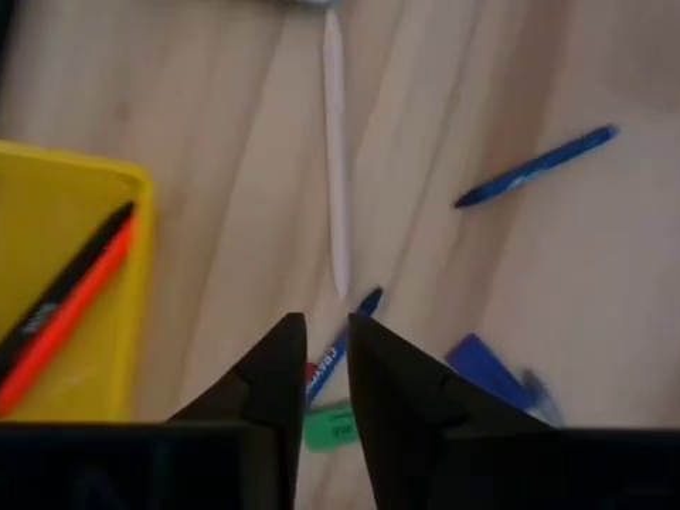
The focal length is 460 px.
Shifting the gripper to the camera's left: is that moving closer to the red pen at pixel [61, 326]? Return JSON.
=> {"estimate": "yes"}
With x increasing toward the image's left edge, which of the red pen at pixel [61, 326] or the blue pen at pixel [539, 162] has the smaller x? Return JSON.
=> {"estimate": "the blue pen"}
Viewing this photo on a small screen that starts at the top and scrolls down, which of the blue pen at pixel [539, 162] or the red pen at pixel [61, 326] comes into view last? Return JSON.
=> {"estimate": "the red pen"}
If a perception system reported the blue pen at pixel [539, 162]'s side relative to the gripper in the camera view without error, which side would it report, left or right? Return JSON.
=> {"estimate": "right"}
